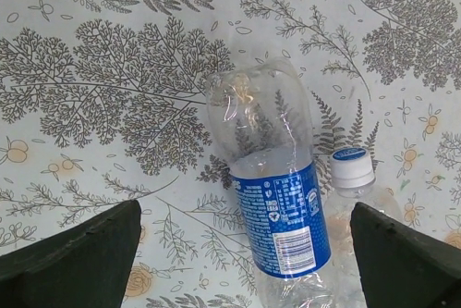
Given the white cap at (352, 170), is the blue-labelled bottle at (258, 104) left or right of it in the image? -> left
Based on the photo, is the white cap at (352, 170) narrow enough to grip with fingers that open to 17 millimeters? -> no
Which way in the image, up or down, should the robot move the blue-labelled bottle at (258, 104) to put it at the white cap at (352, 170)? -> down
